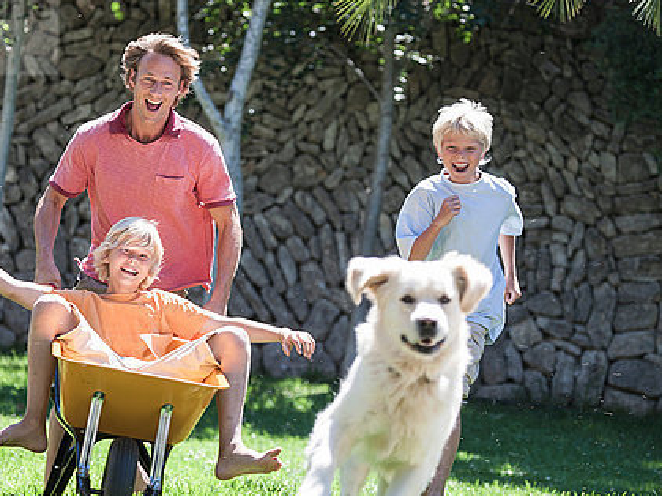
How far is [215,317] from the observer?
28.6ft

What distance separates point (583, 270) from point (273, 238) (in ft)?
10.9

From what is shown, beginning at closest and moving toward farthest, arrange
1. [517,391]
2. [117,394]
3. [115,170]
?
[117,394] < [115,170] < [517,391]

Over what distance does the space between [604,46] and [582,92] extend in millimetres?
1746

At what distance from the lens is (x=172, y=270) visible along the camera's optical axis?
9217 millimetres

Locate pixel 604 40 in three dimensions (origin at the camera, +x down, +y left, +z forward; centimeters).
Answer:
(-204, -269, 2201)

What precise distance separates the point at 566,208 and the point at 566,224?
16 cm

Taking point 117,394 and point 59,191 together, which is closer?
point 117,394

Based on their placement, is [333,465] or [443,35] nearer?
[333,465]

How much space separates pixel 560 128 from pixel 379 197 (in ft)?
7.18

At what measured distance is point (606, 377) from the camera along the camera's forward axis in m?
23.0

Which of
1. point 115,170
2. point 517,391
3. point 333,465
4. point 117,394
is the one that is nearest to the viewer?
point 333,465

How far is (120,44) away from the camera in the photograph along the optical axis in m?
24.5

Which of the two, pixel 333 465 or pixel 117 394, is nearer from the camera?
pixel 333 465

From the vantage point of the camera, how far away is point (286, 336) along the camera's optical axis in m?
8.35

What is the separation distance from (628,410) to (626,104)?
10.3 ft

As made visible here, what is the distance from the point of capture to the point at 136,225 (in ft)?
28.1

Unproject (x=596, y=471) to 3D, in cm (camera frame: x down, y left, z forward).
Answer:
(168, -199, 1678)

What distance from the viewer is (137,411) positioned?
7968 millimetres

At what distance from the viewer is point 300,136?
79.0ft

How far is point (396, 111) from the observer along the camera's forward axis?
24190mm

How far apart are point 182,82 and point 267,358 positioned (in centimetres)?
1456

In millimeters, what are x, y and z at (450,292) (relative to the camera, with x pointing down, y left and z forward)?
(130, -350, 6572)
